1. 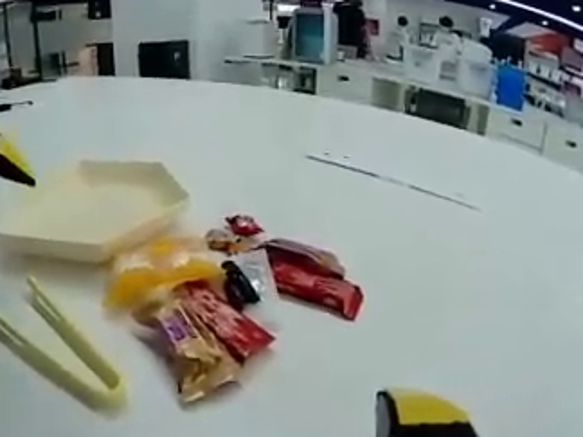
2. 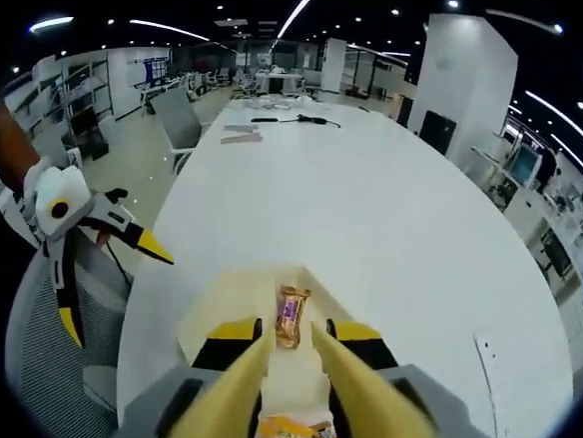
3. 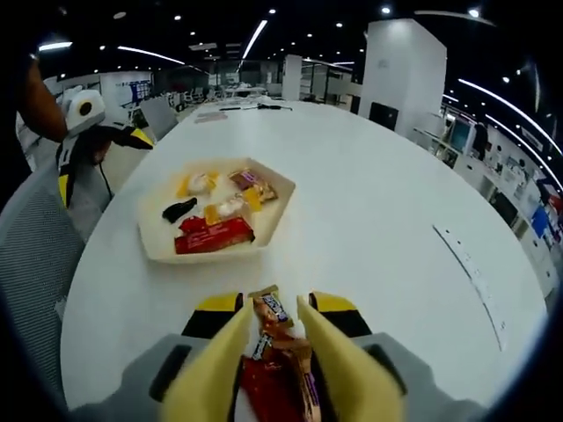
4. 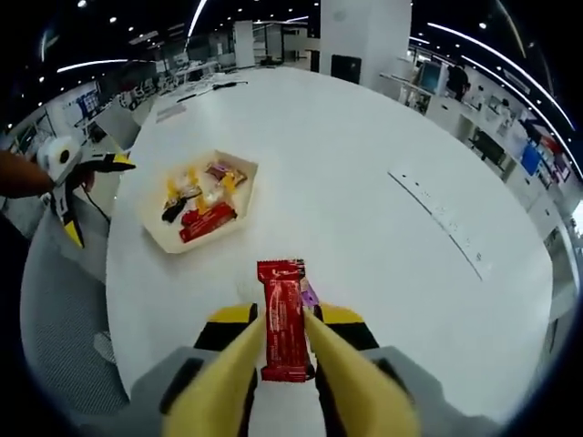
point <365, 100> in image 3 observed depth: 249 centimetres
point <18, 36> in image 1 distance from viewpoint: 453 centimetres
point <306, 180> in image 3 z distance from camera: 32 centimetres
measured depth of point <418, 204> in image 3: 30 centimetres
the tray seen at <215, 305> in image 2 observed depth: 25 centimetres
